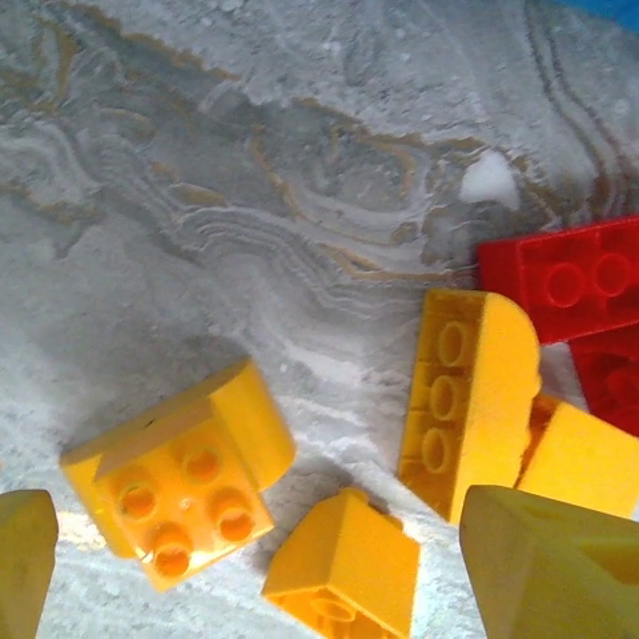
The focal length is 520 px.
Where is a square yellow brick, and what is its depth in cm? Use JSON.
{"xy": [180, 471], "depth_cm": 11.8}
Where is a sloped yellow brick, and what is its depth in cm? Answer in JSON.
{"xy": [342, 565], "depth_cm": 14.2}
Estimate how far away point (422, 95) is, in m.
0.16
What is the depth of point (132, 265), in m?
0.15
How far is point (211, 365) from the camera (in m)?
0.16
